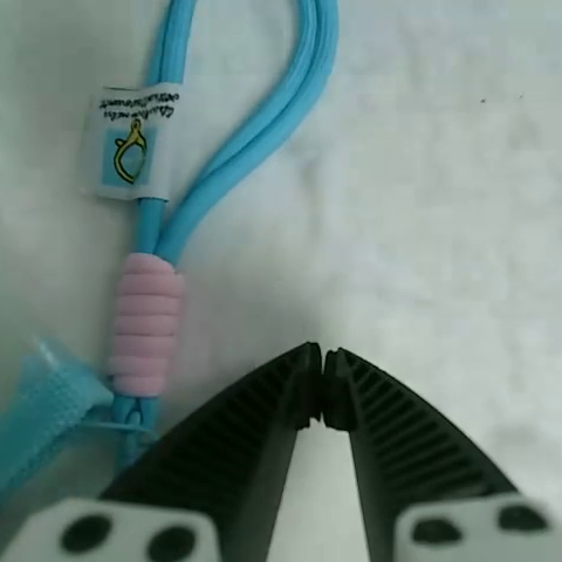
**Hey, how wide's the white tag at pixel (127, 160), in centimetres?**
The real width of the white tag at pixel (127, 160) is roughly 2.8cm.

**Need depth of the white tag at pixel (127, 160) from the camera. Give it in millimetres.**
Relative to the camera, the white tag at pixel (127, 160) sits at a depth of 163mm.

